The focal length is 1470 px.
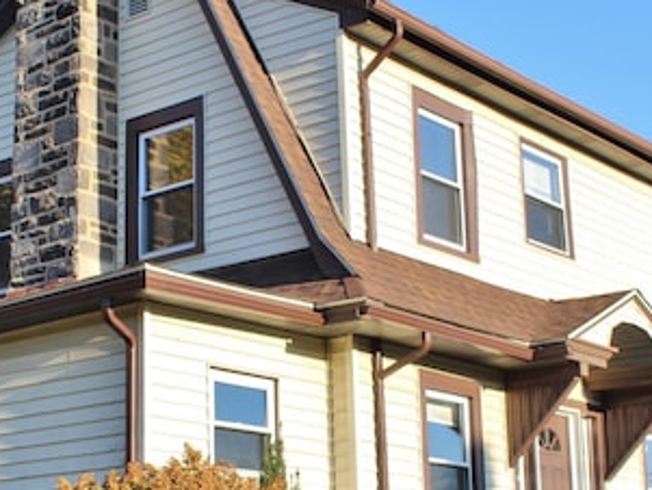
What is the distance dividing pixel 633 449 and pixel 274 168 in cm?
552

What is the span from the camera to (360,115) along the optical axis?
14.5 meters

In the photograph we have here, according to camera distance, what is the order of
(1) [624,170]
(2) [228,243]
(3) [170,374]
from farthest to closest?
(1) [624,170] > (2) [228,243] > (3) [170,374]

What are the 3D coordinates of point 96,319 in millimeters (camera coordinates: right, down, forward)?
(-1958, 636, 12434)

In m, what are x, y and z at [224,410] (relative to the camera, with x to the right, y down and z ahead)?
(-0.88, 1.44, 12.69)

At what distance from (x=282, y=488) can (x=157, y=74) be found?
581 centimetres

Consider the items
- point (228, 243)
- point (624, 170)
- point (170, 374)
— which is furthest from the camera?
point (624, 170)

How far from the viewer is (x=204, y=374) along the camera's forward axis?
12.5 metres

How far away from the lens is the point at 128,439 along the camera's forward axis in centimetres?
1177

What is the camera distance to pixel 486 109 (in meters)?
16.5

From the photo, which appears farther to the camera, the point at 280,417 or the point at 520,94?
the point at 520,94

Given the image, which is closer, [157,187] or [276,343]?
[276,343]

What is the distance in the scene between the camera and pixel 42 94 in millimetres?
15894

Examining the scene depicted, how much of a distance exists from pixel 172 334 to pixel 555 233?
21.5ft

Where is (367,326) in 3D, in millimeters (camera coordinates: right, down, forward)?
(365, 723, 13116)

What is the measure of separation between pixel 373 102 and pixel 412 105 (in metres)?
0.69

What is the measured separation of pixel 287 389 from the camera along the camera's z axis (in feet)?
42.9

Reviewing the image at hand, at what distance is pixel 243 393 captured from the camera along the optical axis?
42.2 ft

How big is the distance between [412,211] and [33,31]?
472 cm

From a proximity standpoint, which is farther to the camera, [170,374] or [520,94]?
[520,94]

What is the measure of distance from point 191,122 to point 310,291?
2.93 m

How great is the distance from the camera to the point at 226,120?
1491 centimetres

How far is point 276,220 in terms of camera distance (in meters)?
14.2
